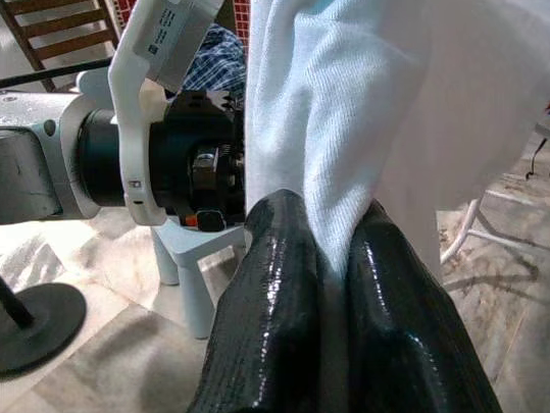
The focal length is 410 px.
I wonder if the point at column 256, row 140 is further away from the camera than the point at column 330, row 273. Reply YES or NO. YES
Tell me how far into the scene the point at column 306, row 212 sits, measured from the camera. 76 millimeters
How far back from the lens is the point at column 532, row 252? 978 millimeters
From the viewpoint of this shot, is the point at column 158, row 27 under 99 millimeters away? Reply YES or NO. NO
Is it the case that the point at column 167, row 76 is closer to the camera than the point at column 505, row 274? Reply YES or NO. YES
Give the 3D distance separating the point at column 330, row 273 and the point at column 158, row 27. 132 millimeters
